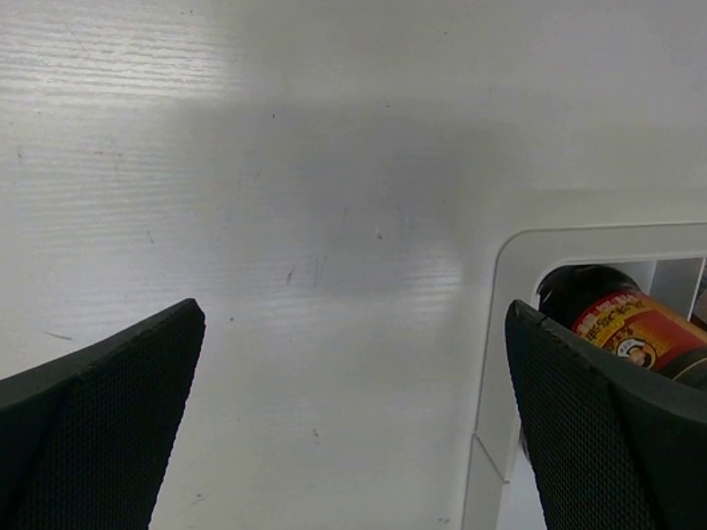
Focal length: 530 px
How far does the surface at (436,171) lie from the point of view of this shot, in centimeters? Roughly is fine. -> 26 cm.
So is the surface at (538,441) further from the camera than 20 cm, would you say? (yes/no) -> No.
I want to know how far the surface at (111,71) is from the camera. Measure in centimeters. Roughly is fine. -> 22 cm.
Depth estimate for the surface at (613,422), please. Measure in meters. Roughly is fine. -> 0.08 m.
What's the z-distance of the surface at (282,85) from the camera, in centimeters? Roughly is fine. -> 23 cm.
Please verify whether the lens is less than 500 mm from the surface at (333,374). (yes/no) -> Yes.
